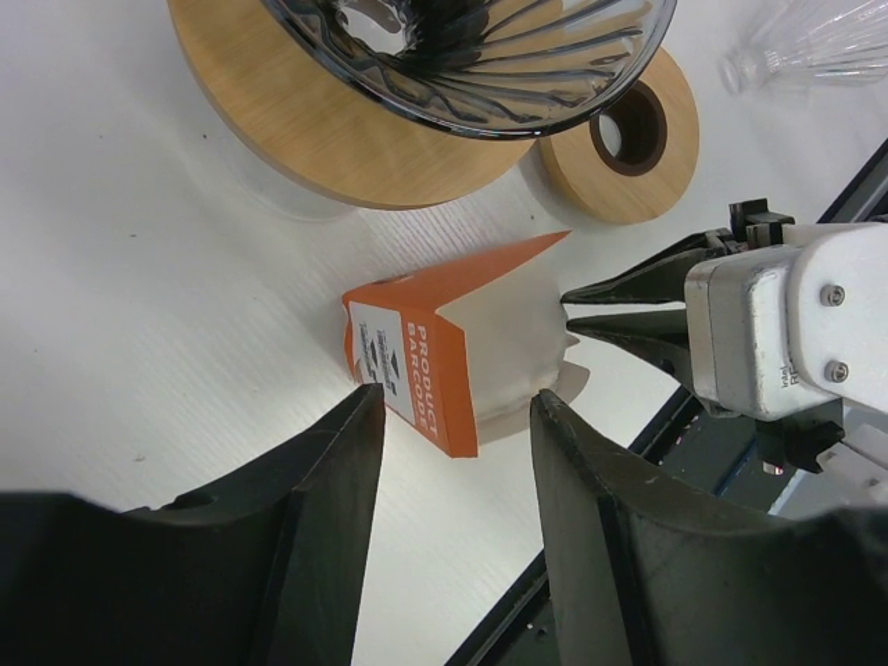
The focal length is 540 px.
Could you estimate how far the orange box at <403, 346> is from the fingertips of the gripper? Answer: I estimate 46 mm.
